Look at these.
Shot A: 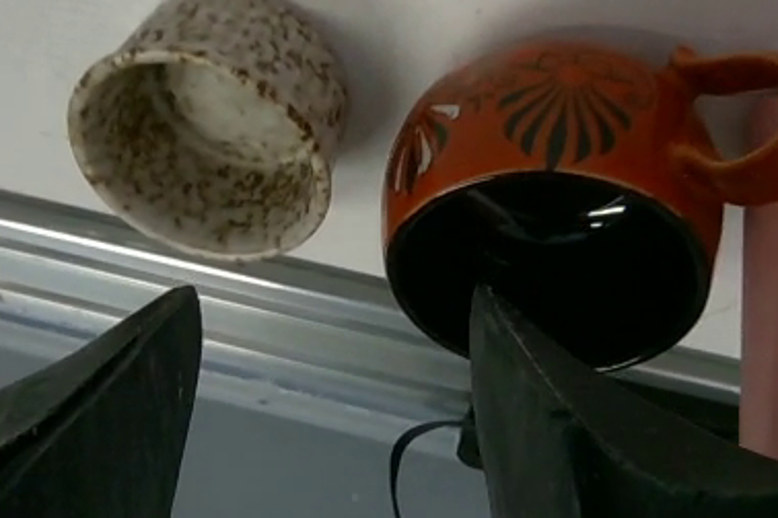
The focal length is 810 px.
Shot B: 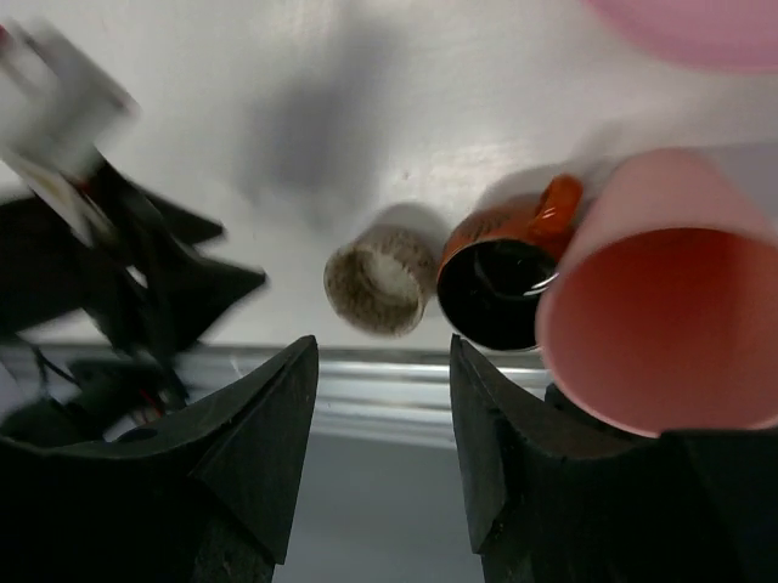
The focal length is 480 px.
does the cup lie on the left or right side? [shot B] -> right
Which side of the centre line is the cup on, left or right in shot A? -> left
